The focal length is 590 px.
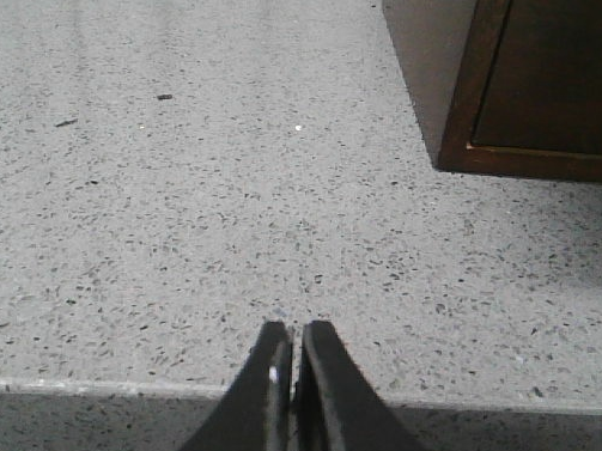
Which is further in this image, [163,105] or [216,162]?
[163,105]

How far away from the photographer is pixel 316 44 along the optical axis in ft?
1.305

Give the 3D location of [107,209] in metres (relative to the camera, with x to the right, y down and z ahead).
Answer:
(-0.076, -0.006, 0.232)

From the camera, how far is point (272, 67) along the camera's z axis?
361 millimetres

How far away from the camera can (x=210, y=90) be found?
32.7 cm

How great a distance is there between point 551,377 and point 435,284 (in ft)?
0.155

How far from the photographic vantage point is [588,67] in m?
0.237

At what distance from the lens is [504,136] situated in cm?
25.9

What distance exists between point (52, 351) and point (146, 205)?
0.247 feet

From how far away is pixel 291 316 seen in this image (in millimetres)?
194

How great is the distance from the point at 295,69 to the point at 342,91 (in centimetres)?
4.0

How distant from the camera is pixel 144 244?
217 mm

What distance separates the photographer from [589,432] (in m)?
0.178

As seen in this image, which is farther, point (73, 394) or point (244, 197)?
point (244, 197)

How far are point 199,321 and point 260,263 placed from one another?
0.034 meters

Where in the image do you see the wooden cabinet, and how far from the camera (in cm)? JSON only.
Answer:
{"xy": [563, 53], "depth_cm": 23.4}

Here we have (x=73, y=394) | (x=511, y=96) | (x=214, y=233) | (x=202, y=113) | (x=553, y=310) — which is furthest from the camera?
(x=202, y=113)

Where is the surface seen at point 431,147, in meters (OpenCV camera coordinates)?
(0.062, -0.037, 0.280)
